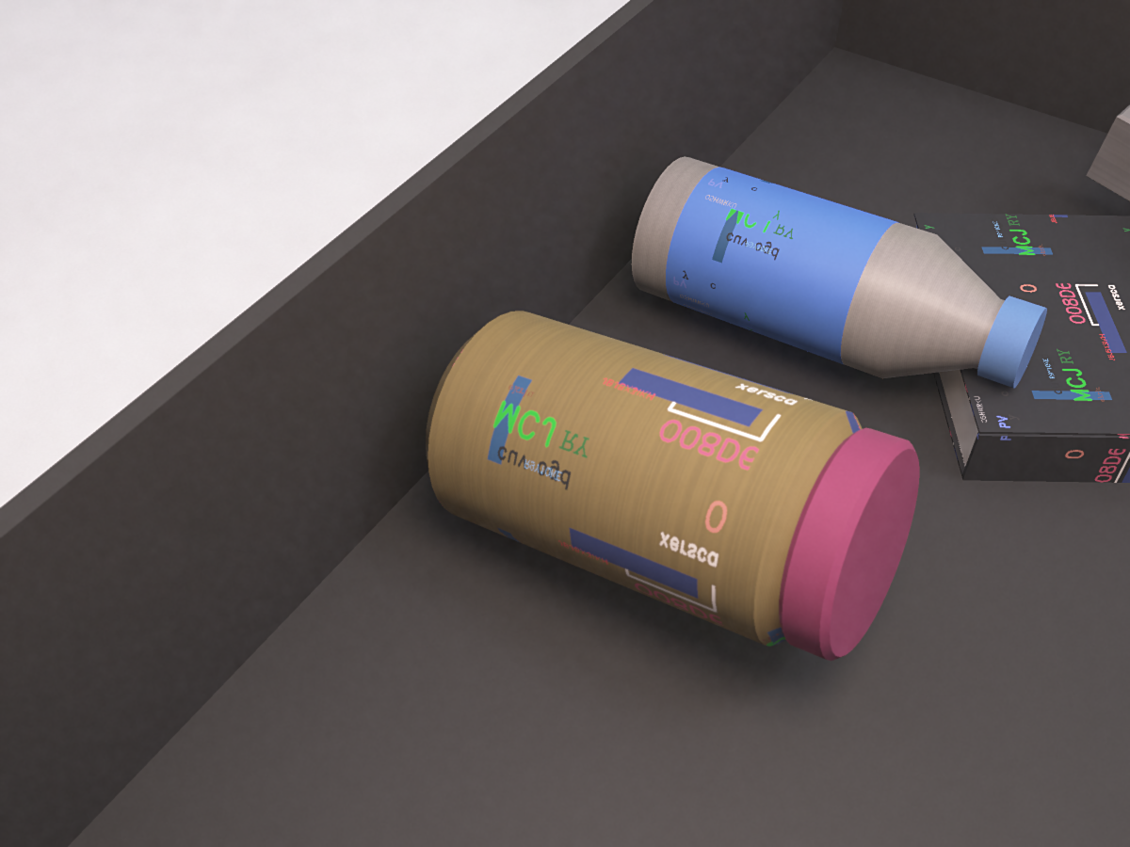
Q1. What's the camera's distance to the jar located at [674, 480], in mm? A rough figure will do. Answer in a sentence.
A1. Judging by eye, the jar located at [674, 480] is 344 mm from the camera.

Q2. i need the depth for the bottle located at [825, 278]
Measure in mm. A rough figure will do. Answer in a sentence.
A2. The camera is separated from the bottle located at [825, 278] by 443 mm.

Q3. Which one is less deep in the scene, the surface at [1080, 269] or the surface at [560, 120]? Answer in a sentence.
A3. The surface at [1080, 269] and the surface at [560, 120] differ in depth, and the closer of them is the surface at [560, 120].

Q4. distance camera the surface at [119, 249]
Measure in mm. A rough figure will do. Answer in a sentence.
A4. In camera coordinates, the surface at [119, 249] has a depth of 539 mm.

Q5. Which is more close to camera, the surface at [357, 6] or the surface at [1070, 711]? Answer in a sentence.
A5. Of the surface at [357, 6] and the surface at [1070, 711], the lower depth value goes to the surface at [1070, 711].

